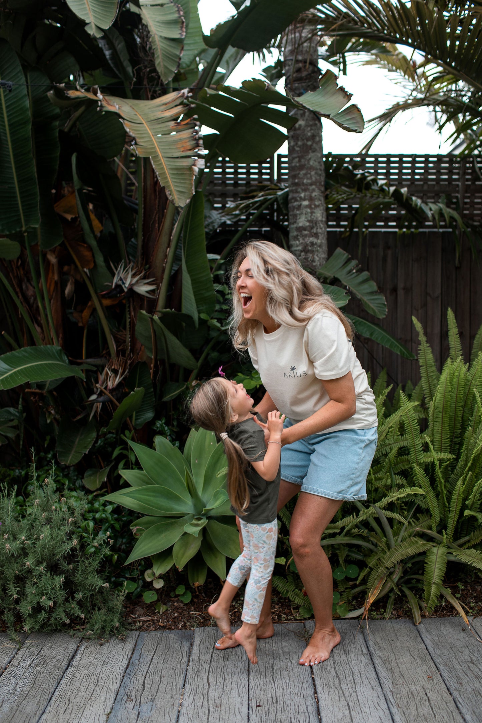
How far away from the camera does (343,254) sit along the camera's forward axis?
4.16m

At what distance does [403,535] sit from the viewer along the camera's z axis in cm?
288

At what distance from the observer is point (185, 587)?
3064 millimetres

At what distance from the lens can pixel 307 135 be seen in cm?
420

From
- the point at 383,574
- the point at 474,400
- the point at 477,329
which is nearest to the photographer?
the point at 383,574

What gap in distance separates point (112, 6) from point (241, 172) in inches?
94.5

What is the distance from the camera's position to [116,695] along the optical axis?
7.30 ft

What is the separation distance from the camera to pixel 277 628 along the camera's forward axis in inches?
106

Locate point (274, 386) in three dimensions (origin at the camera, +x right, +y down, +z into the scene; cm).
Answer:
(15, 11, 237)

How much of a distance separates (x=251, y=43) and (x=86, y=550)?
11.0 feet

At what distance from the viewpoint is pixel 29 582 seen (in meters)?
2.62

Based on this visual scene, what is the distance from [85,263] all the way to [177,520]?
196 centimetres

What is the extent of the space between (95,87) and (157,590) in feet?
9.89

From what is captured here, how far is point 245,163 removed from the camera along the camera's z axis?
12.4ft

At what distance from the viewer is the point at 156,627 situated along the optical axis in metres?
2.79

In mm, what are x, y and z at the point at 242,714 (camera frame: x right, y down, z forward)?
(5, 1381, 2105)

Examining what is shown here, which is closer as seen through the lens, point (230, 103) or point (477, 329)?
point (230, 103)

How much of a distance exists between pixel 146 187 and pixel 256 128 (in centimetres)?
101

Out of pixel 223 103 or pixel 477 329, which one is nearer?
pixel 223 103

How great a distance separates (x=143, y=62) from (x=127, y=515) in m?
3.13

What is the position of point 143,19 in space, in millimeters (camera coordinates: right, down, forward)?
(-588, -2063, 3246)

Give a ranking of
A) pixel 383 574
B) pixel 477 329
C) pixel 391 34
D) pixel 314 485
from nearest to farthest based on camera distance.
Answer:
pixel 314 485
pixel 383 574
pixel 391 34
pixel 477 329
